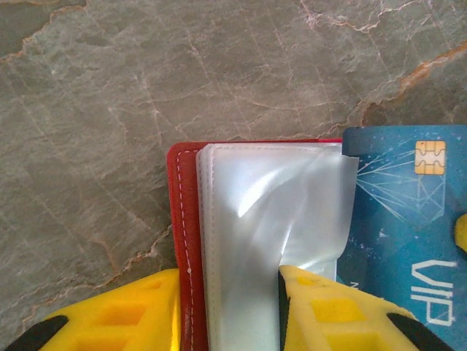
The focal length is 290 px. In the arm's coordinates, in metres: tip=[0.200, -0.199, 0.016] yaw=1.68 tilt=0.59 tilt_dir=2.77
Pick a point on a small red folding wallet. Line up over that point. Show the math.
Small red folding wallet: at (182, 219)
Where the gripper would land: (233, 282)
Error right in the image ≈ -0.016 m
Error up in the image ≈ 0.021 m
Image right, in the arm's axes = (cos(yaw), sin(yaw)) = (cos(1.68), sin(1.68)) = (-0.109, 0.994)
Image up, in the arm's axes = (-sin(yaw), cos(yaw)) = (-0.994, -0.109)
Move = error right × image right + error up × image up = -0.016 × (-0.109, 0.994) + 0.021 × (-0.994, -0.109) = (-0.019, -0.018) m
Target = tip + move = (0.200, -0.199) + (-0.019, -0.018) = (0.181, -0.217) m
Distance to move = √((-0.019)² + (-0.018)²) = 0.026 m
Lined up to begin with (within 0.02 m)? 0.026 ≥ 0.02, so no
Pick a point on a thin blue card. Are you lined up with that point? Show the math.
Thin blue card: at (394, 234)
Where the gripper would land: (233, 282)
Error right in the image ≈ 0.053 m
Error up in the image ≈ 0.014 m
Image right, in the arm's axes = (cos(yaw), sin(yaw)) = (cos(1.68), sin(1.68)) = (-0.109, 0.994)
Image up, in the arm's axes = (-sin(yaw), cos(yaw)) = (-0.994, -0.109)
Move = error right × image right + error up × image up = 0.053 × (-0.109, 0.994) + 0.014 × (-0.994, -0.109) = (-0.020, 0.051) m
Target = tip + move = (0.200, -0.199) + (-0.020, 0.051) = (0.180, -0.148) m
Distance to move = √((-0.020)² + 0.051²) = 0.055 m
Lined up (within 0.02 m)? 0.055 ≥ 0.02, so no
